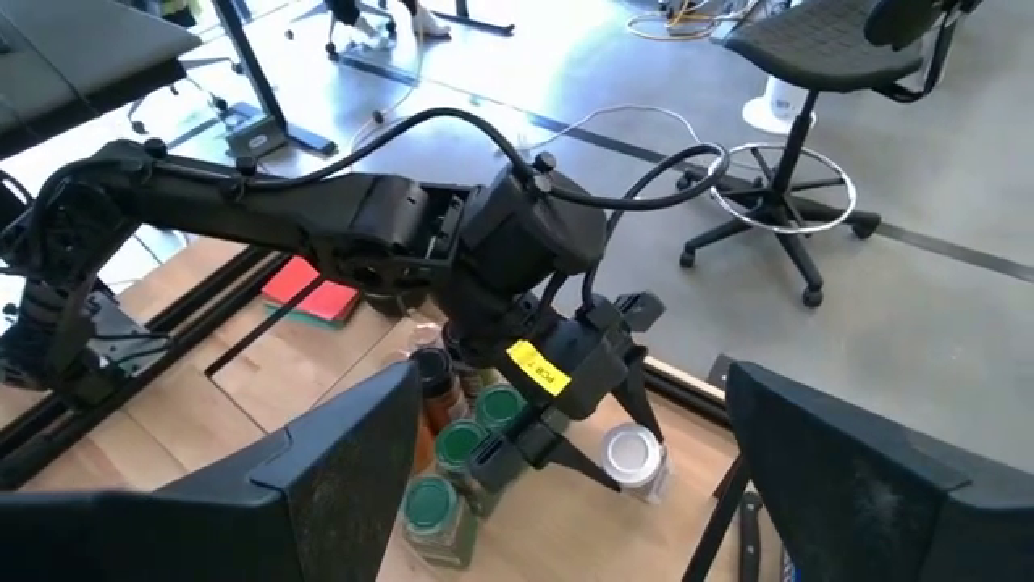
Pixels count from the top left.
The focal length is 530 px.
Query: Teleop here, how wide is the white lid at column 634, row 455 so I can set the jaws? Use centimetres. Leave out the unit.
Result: 4.5
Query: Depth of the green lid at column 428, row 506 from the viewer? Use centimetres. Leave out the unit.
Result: 39.0
